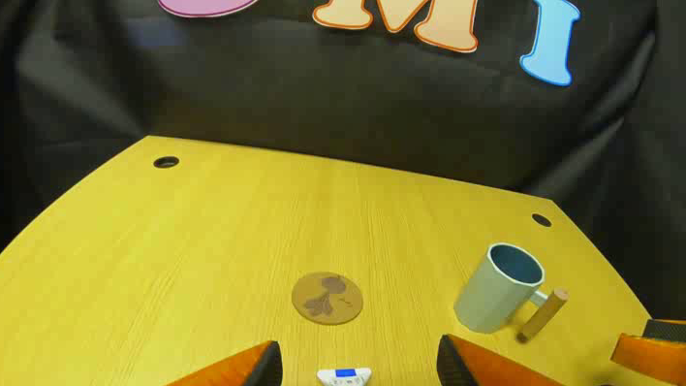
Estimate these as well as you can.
1. Which of the two, the spot at pixel (178, 57) or the pale mug at (501, 287), is further from the camera?
The spot at pixel (178, 57).
2. Is the yellow desktop at (147, 267) nearer than 27 in to the camera or not? True or false?
True.
3. I'd like to know the distance between the pale mug at (501, 287) and the spot at pixel (399, 194). Round it.
14 in.
4. What depth would a depth sensor at the camera report for the round brown coaster at (326, 298)? Round it.
13 in.
5. The spot at pixel (128, 245) — depth? Round it.
13 in.
6. Please give distance of the spot at pixel (427, 339) from the round brown coaster at (326, 298). Round it.
5 in.
7. Is the spot at pixel (399, 194) less than 10 in away from where the picture was taken? True or false?
False.
